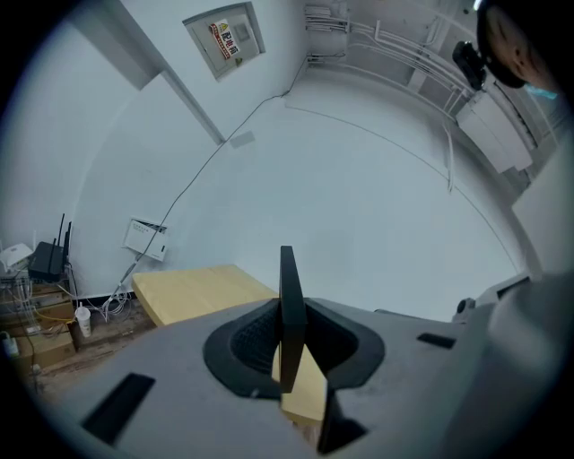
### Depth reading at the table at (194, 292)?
Approx. 36.9 cm.

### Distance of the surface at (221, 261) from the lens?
Approx. 83.2 cm.

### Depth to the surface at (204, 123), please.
Approx. 67.7 cm.

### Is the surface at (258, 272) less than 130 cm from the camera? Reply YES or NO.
YES.

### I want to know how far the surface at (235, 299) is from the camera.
Approx. 47.2 cm.

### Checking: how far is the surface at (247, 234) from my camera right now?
Approx. 84.2 cm.

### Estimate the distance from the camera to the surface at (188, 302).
Approx. 31.6 cm.

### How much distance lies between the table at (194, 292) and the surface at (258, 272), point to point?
Approx. 44.6 cm.

